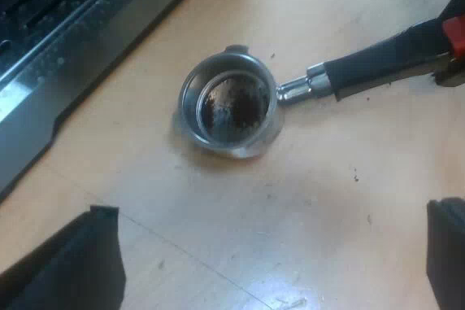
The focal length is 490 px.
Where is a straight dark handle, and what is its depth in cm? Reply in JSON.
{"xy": [383, 62], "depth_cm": 28.7}
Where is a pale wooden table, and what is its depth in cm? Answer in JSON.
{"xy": [358, 188], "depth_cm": 31.1}
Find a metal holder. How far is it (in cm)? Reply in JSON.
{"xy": [228, 106], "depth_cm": 31.6}
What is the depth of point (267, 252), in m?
0.285
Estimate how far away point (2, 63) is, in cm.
25.9
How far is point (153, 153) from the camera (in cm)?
30.6
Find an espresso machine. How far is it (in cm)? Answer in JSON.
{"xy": [74, 1], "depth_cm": 28.8}
